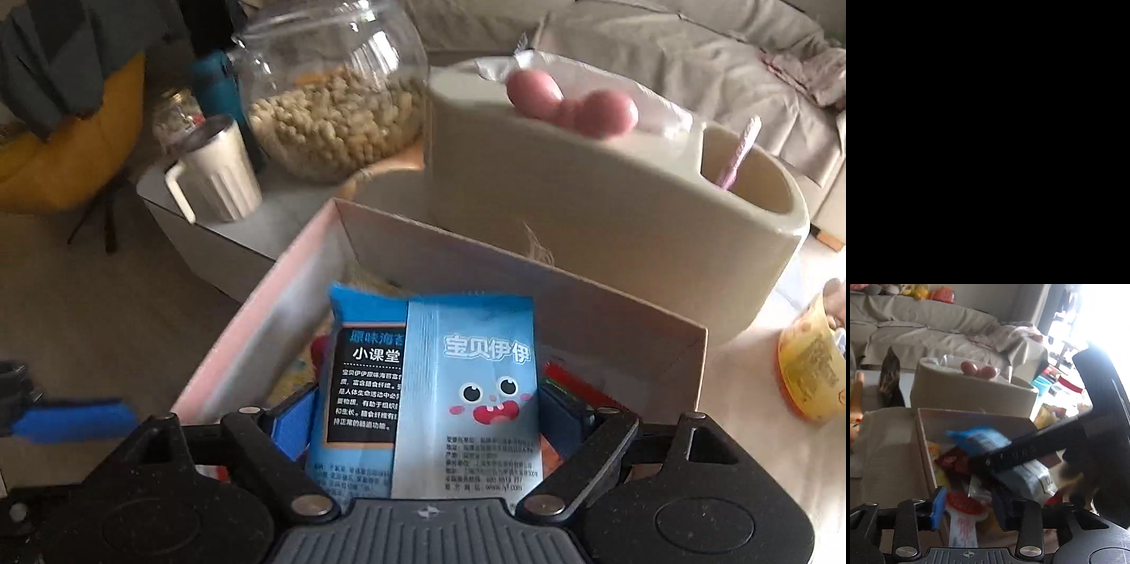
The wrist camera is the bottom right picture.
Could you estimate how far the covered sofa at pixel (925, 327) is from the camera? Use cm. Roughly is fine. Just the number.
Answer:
160
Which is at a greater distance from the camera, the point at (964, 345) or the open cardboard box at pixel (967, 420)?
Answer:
point at (964, 345)
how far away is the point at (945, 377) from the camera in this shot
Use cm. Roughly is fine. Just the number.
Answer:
33
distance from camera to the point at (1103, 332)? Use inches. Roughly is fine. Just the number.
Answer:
108
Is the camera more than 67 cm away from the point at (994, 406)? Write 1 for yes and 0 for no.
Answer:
0
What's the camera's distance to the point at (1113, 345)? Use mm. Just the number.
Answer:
2685
